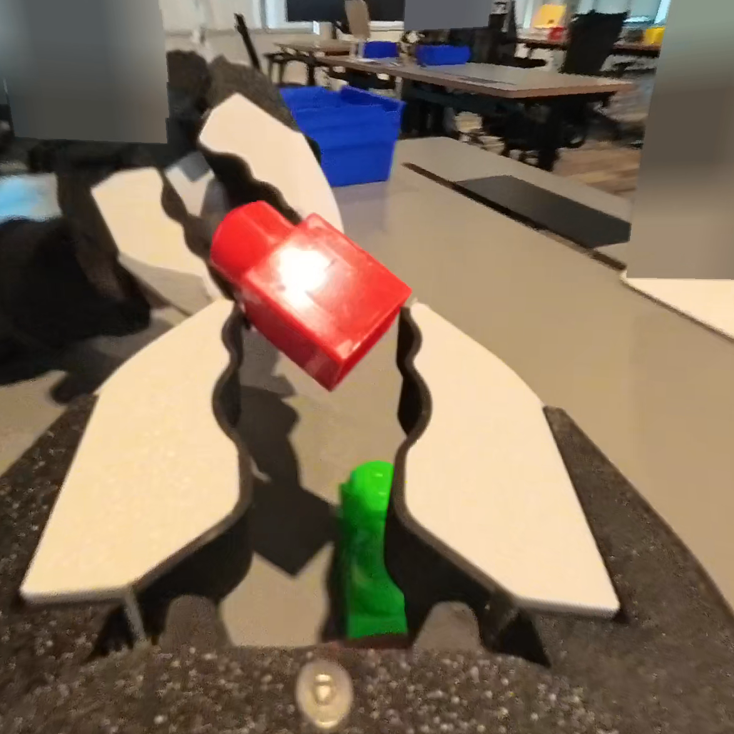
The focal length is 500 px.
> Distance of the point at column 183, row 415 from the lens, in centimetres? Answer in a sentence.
Seen from the camera, the point at column 183, row 415 lies at a depth of 8 cm.
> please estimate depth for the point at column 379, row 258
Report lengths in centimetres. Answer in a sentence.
The point at column 379, row 258 sits 49 cm from the camera.
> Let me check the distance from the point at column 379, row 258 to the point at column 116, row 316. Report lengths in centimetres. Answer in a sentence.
The straight-line distance between the point at column 379, row 258 and the point at column 116, row 316 is 27 cm.
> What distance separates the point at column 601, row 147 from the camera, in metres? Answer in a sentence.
Along the camera's viewing axis, the point at column 601, row 147 is 4.38 m out.
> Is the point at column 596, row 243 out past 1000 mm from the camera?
No
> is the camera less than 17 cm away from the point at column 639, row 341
No
